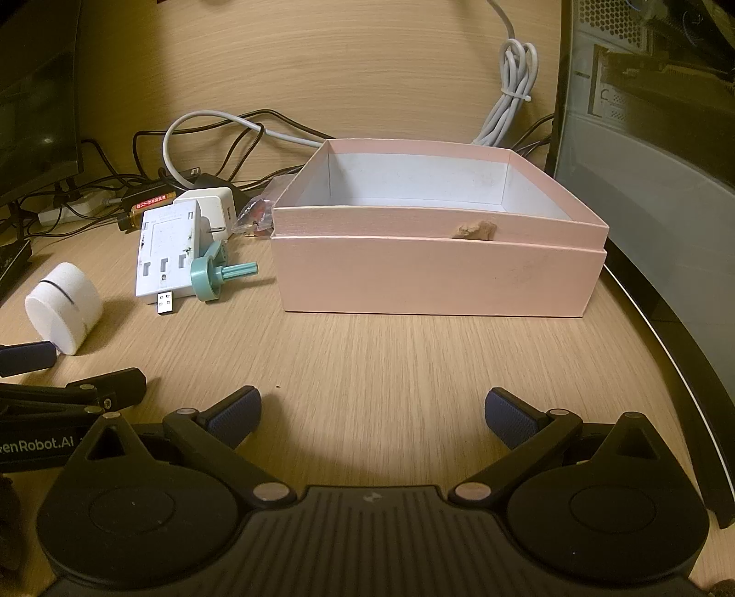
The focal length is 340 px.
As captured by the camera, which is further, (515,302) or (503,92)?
(503,92)

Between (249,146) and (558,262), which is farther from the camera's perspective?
(249,146)

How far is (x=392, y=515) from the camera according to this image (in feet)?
0.165

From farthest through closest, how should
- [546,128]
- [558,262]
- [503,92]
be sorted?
[546,128], [503,92], [558,262]

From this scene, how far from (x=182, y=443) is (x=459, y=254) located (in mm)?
155

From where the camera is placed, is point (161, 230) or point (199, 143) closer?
point (161, 230)

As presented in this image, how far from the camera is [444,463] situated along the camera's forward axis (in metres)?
0.130

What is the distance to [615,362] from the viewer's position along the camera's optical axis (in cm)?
17.0

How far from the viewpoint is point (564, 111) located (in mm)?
259

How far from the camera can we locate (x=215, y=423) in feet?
0.300

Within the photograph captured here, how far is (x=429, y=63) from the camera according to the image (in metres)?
0.319

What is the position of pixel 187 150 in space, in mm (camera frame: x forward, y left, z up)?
(392, 256, 219)

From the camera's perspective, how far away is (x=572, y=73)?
23.6 cm

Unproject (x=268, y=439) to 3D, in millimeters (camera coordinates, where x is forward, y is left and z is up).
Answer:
(138, 45, -58)

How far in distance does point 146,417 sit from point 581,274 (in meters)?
0.258

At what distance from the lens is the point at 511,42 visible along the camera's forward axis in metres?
0.251

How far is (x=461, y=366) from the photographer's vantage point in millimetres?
173

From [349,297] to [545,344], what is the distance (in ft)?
0.393

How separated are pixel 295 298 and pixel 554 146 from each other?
0.985ft

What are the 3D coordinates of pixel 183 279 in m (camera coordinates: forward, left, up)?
(0.206, 0.127, 0.019)

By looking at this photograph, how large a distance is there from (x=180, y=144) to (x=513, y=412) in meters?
0.498

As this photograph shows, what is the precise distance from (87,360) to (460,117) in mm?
440

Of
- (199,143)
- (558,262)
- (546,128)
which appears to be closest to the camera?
(558,262)
